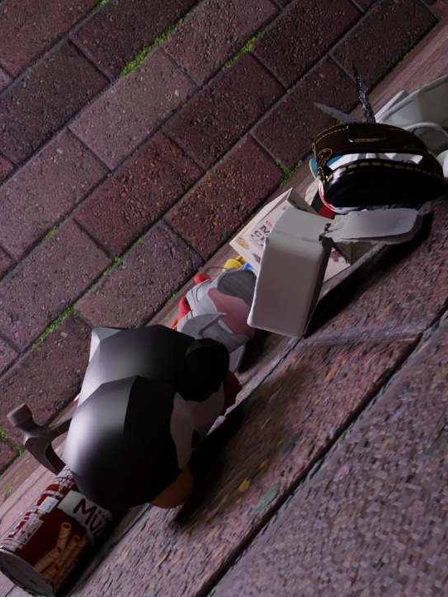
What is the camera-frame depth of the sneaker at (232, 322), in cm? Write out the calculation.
Edges: (231, 269), (231, 353)
Real span across the view: about 9.8 cm
Apparent span = 353 - 269 = 84 px
Focal length: about 760 px
Depth = focal length * real span / apparent span = 760 * 9.8 / 84 = 88.7 cm
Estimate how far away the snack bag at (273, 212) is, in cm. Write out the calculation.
Edges: (260, 210), (327, 280)
Real span across the view: about 11.1 cm
Apparent span = sqrt((327 - 260)^2 + (280 - 210)^2) = 97 px
Depth = focal length * real span / apparent span = 760 * 11.1 / 97 = 87.0 cm
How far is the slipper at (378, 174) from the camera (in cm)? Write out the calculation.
Edges: (315, 171), (442, 167)
Real span across the view: about 11.5 cm
Apparent span = sqrt((442 - 315)^2 + (171 - 167)^2) = 127 px
Depth = focal length * real span / apparent span = 760 * 11.5 / 127 = 68.8 cm
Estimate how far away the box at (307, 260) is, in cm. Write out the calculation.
Edges: (272, 333), (413, 208)
Real span across the view: about 17.3 cm
Apparent span = sqrt((413 - 272)^2 + (333 - 208)^2) = 188 px
Depth = focal length * real span / apparent span = 760 * 17.3 / 188 = 69.9 cm
